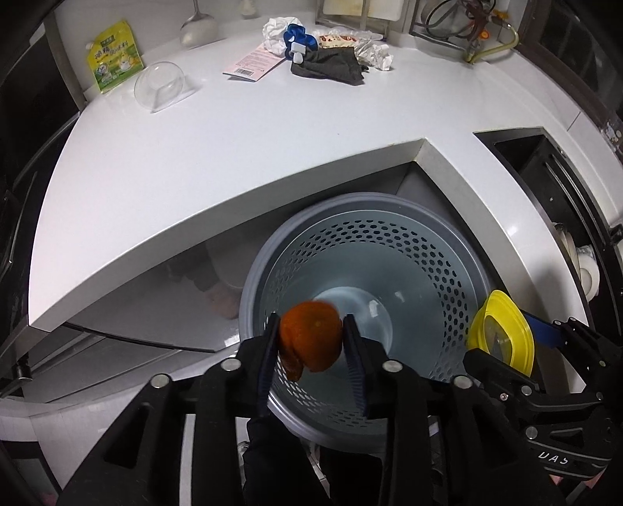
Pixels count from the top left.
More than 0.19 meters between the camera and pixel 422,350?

Yes.

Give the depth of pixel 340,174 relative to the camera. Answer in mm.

About 202 millimeters.

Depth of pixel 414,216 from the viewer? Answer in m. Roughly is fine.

About 0.25 meters.

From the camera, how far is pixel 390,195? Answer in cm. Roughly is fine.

About 25 centimeters.

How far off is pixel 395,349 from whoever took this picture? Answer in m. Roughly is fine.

About 0.42 meters.

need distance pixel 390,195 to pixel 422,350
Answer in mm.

About 243 millimeters.

